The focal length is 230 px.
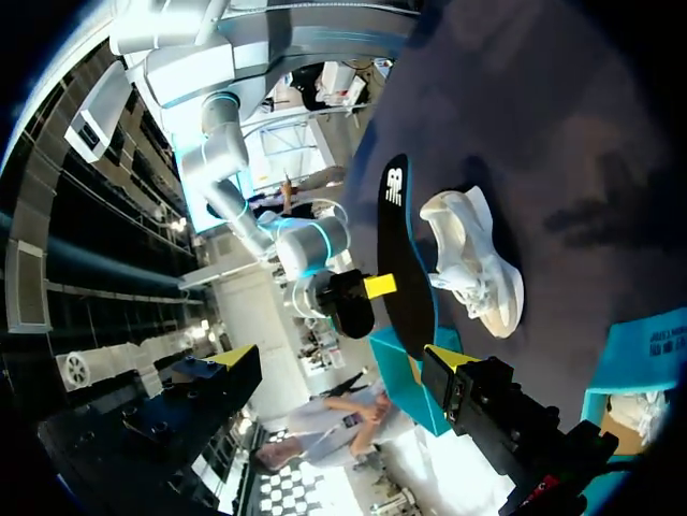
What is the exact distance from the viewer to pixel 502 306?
0.989 feet

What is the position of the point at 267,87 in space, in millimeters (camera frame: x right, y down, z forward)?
(-241, -570, 546)

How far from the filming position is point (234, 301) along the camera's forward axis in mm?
7209

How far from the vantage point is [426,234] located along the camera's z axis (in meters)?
0.546

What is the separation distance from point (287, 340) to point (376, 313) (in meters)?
7.271

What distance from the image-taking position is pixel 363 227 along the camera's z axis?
918 mm

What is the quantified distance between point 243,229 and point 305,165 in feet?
11.613

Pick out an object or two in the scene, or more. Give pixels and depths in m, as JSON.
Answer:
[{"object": "shoe", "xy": [478, 258], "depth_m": 0.304}, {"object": "insole", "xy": [402, 258], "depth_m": 0.254}]

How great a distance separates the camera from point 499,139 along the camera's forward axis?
25.9 cm

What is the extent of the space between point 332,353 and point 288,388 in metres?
2.354

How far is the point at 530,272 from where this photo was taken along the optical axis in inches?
11.09

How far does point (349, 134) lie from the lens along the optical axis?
2344 mm

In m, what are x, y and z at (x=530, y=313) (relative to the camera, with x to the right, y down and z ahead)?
(0.335, 0.089, 0.292)

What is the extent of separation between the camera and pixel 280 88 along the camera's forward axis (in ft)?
7.113

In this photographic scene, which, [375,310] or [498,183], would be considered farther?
[375,310]

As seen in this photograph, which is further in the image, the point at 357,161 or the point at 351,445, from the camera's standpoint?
the point at 351,445

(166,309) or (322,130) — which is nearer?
(322,130)

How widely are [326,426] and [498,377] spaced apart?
1312mm
